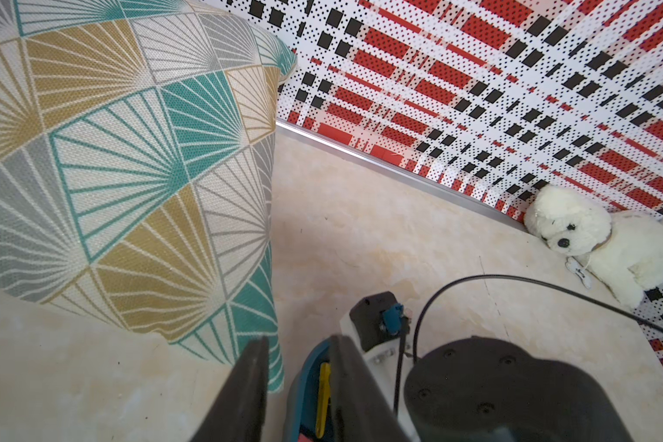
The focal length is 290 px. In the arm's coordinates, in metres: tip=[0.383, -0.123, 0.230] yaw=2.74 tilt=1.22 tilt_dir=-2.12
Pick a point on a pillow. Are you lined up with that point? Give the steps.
Pillow: pixel (77, 97)
Going straight down, the gripper lands at: (202, 419)
Gap right in the image: about -0.127 m
Gap up in the image: about 0.136 m
Image right, in the arm's axes = (cos(yaw), sin(yaw)) = (cos(2.74), sin(2.74)) = (-0.920, 0.391)
Image up, in the arm's axes = (-sin(yaw), cos(yaw)) = (-0.391, -0.920)
Move = gap right * image right + gap up * image up = -0.127 * (-0.920, 0.391) + 0.136 * (-0.391, -0.920) = (0.064, -0.175) m
Goal = tip + move = (0.383, -0.123) + (0.064, -0.175) = (0.447, -0.298) m
Distance to move = sqrt(0.064^2 + (-0.175)^2) = 0.186 m
Lined up (within 0.02 m)? 0.186 >= 0.02, so no
